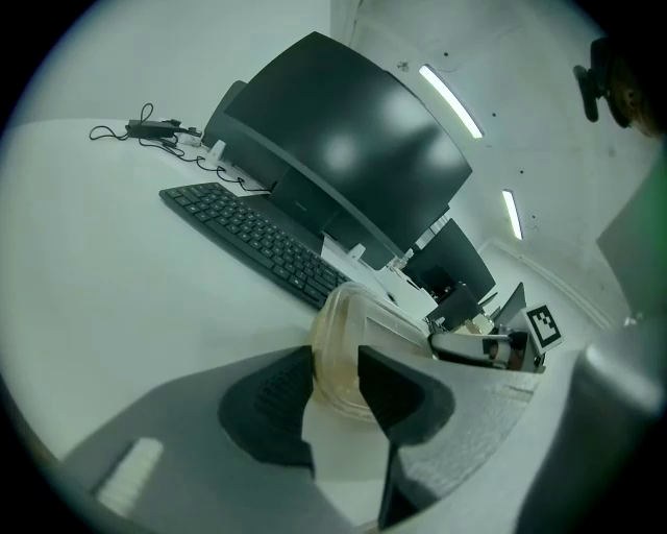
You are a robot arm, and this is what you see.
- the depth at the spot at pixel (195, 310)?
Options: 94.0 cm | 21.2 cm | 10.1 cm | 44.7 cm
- 10.1 cm
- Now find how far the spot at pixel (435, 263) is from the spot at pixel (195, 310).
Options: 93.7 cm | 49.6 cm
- 93.7 cm
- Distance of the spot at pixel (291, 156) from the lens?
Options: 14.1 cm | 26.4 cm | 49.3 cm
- 26.4 cm
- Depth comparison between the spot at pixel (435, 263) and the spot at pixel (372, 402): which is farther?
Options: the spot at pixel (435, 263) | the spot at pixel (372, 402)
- the spot at pixel (435, 263)
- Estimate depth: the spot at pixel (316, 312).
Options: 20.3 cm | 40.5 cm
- 20.3 cm
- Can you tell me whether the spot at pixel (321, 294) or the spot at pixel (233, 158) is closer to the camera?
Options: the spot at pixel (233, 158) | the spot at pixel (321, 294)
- the spot at pixel (321, 294)
